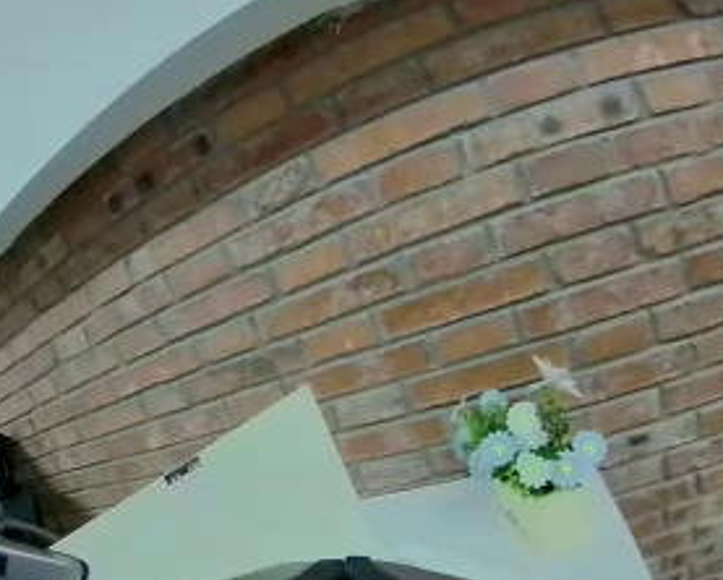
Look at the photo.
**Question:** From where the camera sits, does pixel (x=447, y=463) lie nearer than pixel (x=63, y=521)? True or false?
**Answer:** true

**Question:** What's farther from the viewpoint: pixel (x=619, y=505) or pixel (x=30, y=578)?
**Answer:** pixel (x=619, y=505)

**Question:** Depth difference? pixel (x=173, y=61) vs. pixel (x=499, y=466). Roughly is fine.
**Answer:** about 0.07 metres

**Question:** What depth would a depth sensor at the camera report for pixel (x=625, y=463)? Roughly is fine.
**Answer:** about 0.52 metres

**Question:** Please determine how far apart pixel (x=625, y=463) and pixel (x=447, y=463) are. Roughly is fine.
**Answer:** about 0.29 metres

